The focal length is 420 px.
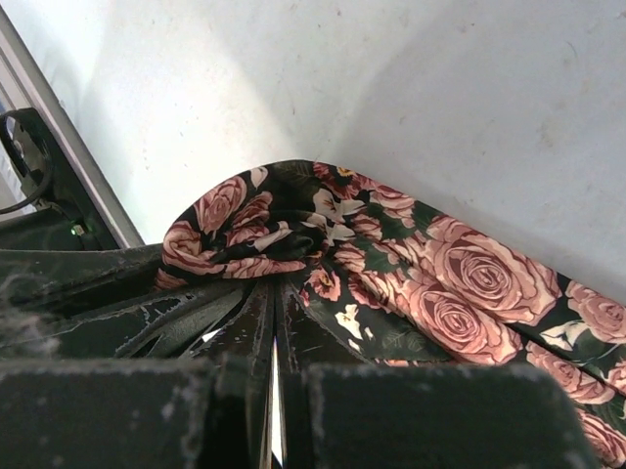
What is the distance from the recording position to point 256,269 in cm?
12.9

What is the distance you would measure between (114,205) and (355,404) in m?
0.26

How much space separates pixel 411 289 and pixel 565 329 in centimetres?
4.3

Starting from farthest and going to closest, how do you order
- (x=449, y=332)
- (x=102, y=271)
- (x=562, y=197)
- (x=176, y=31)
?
(x=176, y=31)
(x=449, y=332)
(x=562, y=197)
(x=102, y=271)

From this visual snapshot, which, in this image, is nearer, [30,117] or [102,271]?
[102,271]

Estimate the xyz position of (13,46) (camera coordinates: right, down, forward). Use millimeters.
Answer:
(-209, -131, 273)

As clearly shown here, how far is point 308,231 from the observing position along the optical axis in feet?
0.49

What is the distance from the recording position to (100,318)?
8.8 centimetres

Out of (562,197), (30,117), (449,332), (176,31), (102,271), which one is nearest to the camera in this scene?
(102,271)

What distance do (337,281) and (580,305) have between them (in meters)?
0.07

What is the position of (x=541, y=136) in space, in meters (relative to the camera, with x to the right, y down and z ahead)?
(0.059, -0.026, 0.114)

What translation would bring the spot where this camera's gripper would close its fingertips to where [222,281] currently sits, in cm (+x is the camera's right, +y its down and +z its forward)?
(-1.3, -0.4, -2.8)

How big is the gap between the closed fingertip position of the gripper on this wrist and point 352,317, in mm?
30

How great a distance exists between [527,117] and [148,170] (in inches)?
7.19

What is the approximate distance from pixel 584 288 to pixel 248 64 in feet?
0.43

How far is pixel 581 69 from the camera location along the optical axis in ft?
0.34

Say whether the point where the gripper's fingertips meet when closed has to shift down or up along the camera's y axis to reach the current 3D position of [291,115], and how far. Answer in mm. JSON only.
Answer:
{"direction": "up", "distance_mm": 62}

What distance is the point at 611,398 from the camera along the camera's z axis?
0.12 metres

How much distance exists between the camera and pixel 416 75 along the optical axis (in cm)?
12.7

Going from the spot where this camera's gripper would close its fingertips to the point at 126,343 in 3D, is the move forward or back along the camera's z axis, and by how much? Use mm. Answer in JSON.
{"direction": "back", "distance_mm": 60}

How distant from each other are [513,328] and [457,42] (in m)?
0.08

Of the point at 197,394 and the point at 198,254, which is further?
the point at 198,254

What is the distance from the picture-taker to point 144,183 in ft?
0.75

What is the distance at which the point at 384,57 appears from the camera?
130 millimetres

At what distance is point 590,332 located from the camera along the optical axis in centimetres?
11.8

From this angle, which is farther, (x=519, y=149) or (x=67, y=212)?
(x=67, y=212)

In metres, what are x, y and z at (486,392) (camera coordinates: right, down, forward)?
(0.013, 0.012, 0.033)
